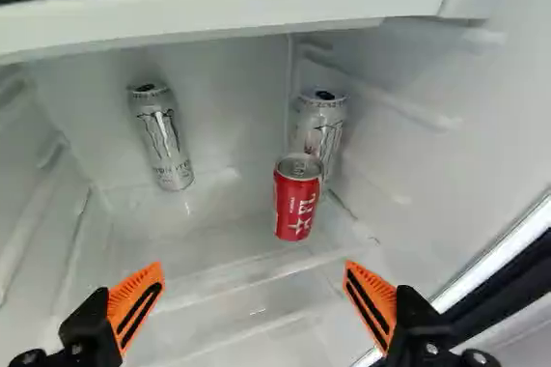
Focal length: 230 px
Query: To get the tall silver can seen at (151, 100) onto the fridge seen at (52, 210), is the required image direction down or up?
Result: Down
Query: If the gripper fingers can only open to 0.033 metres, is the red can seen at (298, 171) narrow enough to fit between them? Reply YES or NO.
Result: NO
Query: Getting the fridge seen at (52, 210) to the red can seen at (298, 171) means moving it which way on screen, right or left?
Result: Right
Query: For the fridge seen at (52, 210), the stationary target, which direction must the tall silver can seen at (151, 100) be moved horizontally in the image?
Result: Left
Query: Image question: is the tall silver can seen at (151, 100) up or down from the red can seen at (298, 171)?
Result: Up
